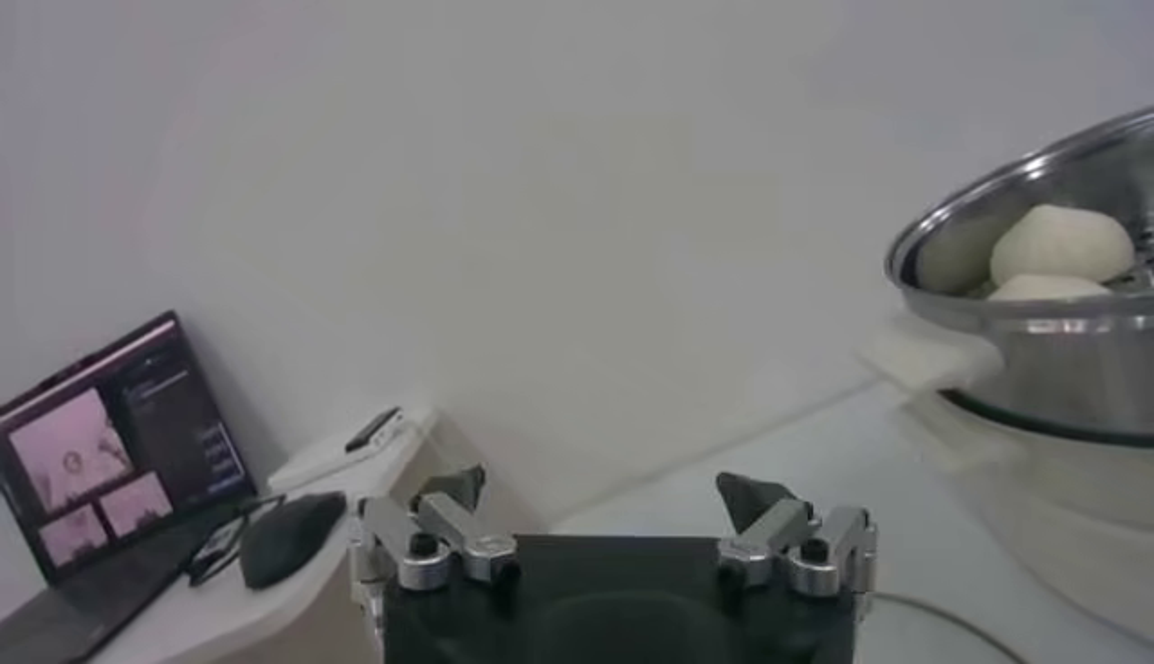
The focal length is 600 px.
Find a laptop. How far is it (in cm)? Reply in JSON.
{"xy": [127, 480], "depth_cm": 75.1}
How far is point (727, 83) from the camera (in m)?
0.599
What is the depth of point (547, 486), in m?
0.747
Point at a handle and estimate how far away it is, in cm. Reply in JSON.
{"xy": [931, 358], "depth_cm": 31.2}
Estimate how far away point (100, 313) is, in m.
0.735
